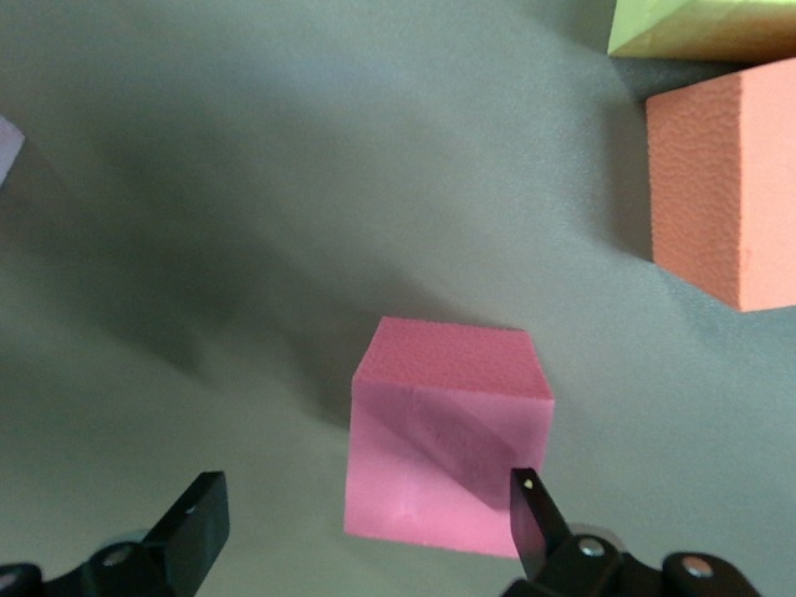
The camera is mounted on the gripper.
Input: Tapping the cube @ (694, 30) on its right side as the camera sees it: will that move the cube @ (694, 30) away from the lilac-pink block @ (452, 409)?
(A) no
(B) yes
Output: (A)
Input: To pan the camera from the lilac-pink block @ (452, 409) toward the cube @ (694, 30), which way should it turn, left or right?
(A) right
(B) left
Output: (A)
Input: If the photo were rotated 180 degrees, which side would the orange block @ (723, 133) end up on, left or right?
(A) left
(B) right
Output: (A)
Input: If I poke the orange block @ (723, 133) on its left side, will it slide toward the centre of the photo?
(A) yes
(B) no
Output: (B)
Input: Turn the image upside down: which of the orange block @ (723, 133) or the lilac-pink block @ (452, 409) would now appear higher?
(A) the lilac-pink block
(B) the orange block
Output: (A)
